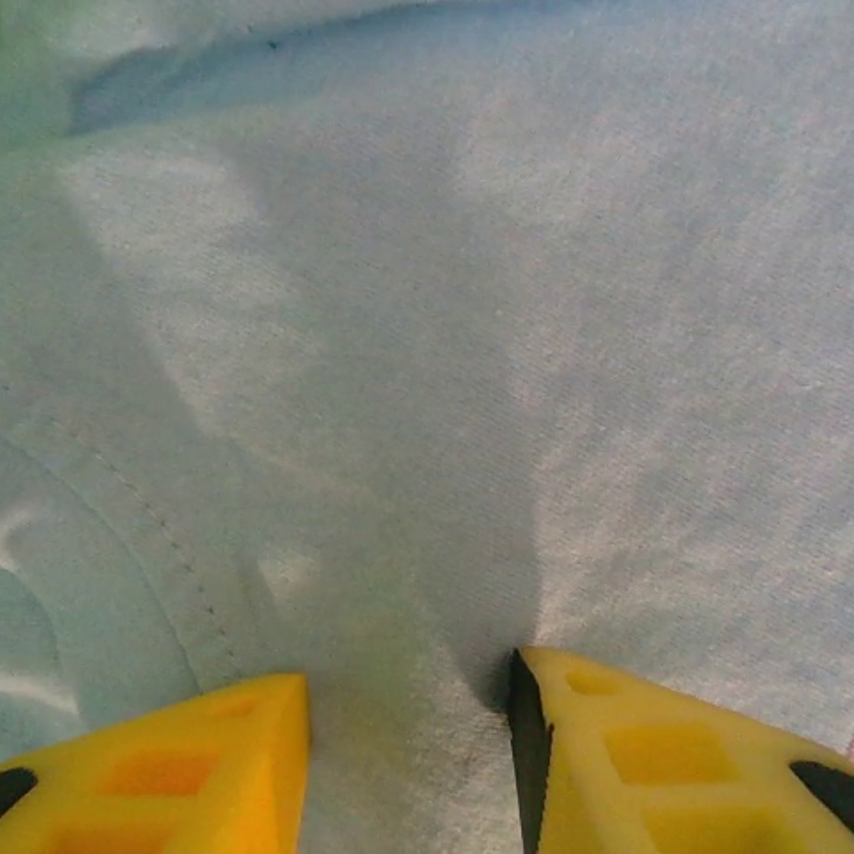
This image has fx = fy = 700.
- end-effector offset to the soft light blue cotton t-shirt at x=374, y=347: Left 0.004 m, up 0.043 m, forward 0.014 m.
